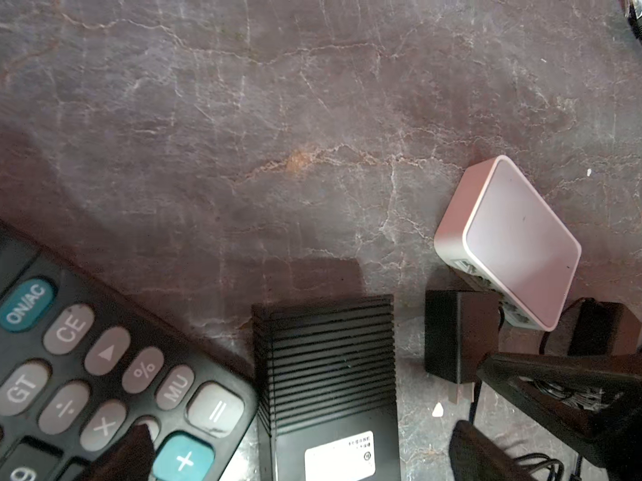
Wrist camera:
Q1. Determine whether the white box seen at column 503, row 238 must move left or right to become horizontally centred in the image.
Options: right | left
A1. left

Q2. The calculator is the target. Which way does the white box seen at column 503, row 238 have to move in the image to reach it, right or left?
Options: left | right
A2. left

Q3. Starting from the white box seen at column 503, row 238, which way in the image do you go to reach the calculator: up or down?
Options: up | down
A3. down

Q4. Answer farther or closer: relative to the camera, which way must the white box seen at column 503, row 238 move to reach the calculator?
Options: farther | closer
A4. closer

